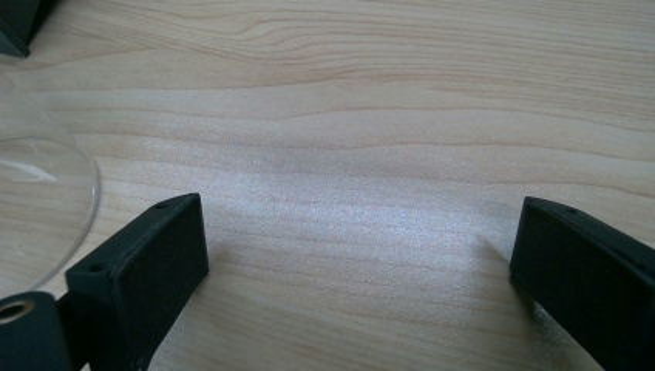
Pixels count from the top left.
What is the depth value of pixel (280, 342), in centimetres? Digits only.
8.8
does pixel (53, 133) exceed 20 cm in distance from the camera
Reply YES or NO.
NO
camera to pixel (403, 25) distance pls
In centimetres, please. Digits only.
14.5
